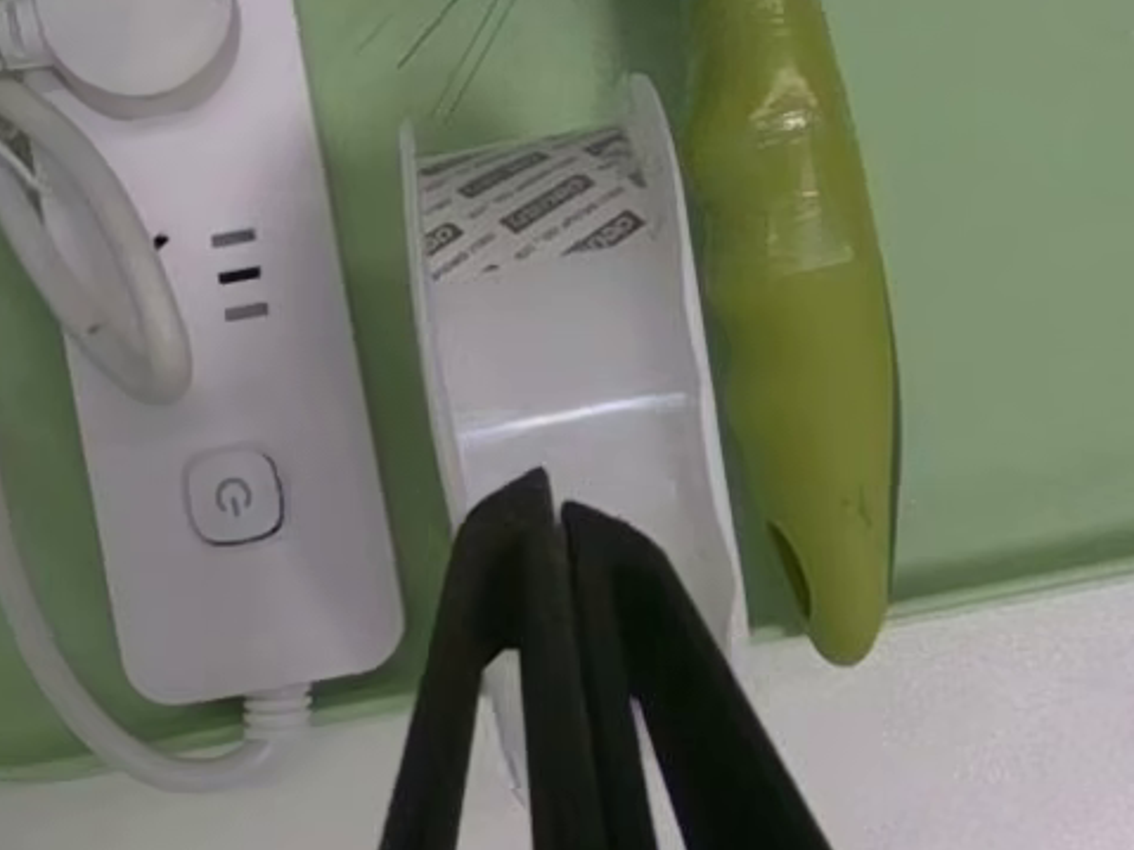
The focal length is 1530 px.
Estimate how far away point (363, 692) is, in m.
0.292
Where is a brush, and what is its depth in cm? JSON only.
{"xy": [813, 256], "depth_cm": 24.9}
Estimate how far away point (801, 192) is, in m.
0.249
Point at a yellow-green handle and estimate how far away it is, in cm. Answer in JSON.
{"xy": [770, 145], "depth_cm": 24.9}
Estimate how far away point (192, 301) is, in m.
0.256
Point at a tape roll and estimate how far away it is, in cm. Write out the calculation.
Pixel: (550, 221)
Edge pixels: (430, 405), (709, 364)
Apparent size = sqrt((709 - 430)**2 + (405 - 364)**2) = 282 px
Physical size ~ 3.5 cm
Depth = focal length * physical size / apparent size = 1530 * 3.5 / 282 = 19.0 cm
